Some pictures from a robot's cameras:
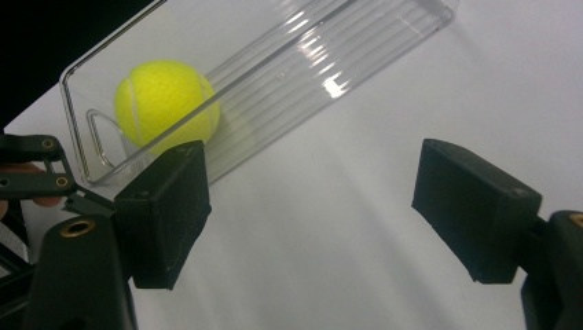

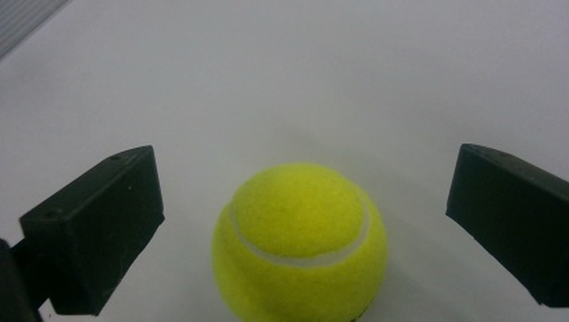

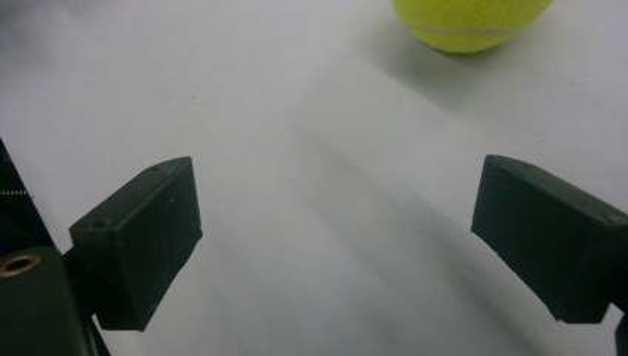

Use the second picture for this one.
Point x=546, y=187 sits 6.2 cm from the camera.
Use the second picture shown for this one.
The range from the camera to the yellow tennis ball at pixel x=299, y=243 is 8.6 cm.
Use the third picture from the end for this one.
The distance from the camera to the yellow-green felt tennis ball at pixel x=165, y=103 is 18.4 cm.
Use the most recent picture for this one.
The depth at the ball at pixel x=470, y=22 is 11.5 cm.
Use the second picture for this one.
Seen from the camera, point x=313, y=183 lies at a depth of 9.7 cm.
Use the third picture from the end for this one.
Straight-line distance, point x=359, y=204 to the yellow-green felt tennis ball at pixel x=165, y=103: 13.6 cm.
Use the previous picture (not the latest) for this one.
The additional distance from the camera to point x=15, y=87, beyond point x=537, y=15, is 7.8 cm.
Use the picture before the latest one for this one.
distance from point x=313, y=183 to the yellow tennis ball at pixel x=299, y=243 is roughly 2.1 cm
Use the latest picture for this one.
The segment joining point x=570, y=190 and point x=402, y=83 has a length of 9.8 cm.
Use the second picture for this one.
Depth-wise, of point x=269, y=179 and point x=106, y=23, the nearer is point x=269, y=179.
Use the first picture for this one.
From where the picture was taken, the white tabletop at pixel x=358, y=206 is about 18.9 cm away.
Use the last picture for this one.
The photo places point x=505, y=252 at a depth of 8.4 cm.
